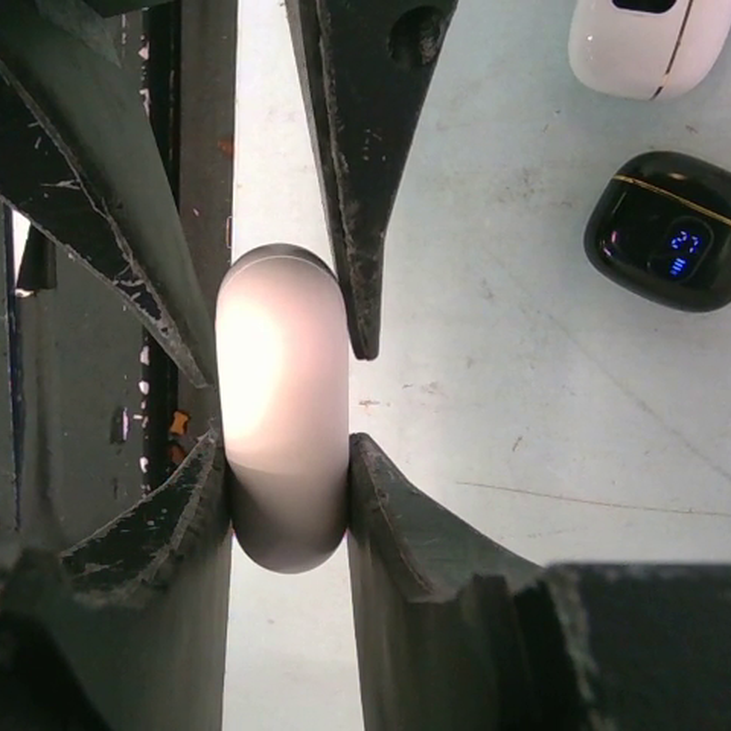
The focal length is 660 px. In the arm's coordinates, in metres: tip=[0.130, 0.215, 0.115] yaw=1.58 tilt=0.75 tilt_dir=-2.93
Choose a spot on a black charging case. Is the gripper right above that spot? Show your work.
Black charging case: at (679, 235)
Spot straight below the gripper: (290, 445)
Error right in the picture: about 0.109 m
Error up in the picture: about 0.048 m
Picture right, in the arm's axes = (cos(yaw), sin(yaw)) = (cos(1.58), sin(1.58)) = (-0.009, 1.000)
Picture up, in the arm's axes = (-sin(yaw), cos(yaw)) = (-1.000, -0.009)
Move = error right * picture right + error up * picture up = 0.109 * (-0.009, 1.000) + 0.048 * (-1.000, -0.009) = (-0.049, 0.109) m
Goal = tip + move = (0.130, 0.215) + (-0.049, 0.109) = (0.081, 0.324) m
Distance to move = sqrt((-0.049)^2 + 0.109^2) = 0.120 m
Lined up (within 0.02 m)? 0.120 >= 0.02, so no
